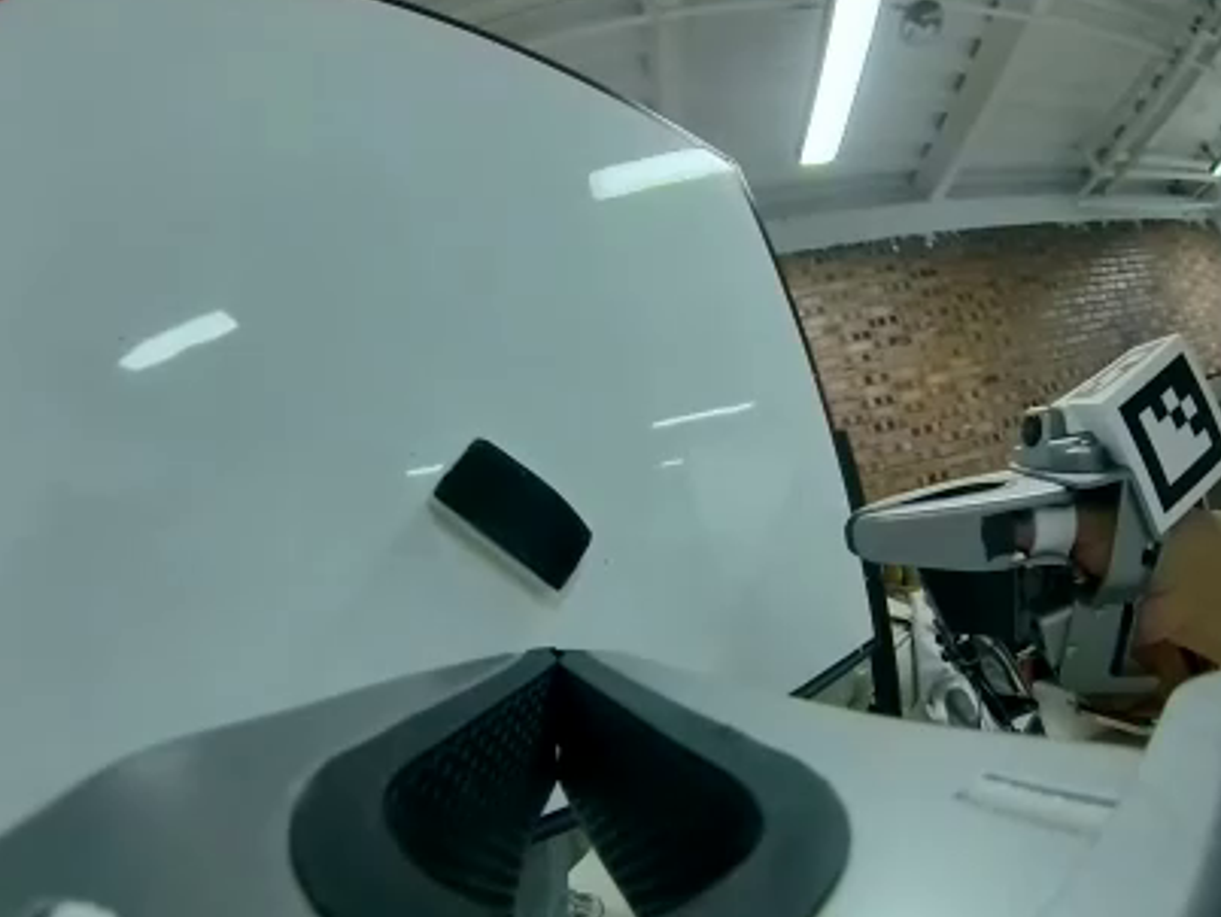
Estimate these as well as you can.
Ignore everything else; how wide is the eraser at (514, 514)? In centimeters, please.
Best guess: 6.7 cm.
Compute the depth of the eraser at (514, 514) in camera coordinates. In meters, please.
0.328 m.
